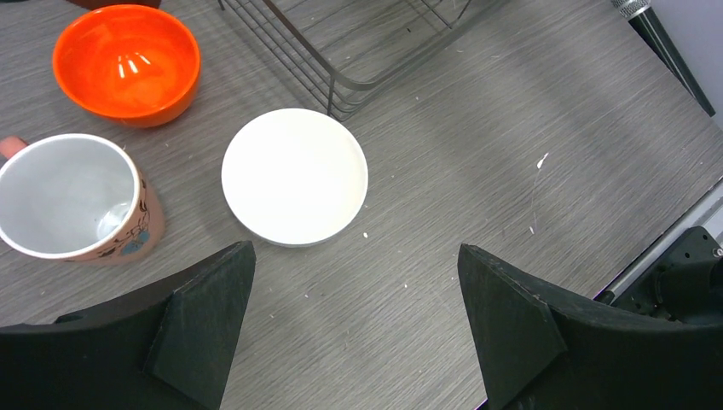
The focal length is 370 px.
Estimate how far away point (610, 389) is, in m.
0.061
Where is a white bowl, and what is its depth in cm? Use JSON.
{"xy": [294, 172], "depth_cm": 30.6}
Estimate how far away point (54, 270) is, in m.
0.302
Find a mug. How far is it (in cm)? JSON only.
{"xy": [81, 213], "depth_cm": 29.1}
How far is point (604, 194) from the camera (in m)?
0.437
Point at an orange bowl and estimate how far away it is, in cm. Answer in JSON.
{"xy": [126, 55], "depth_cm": 33.0}
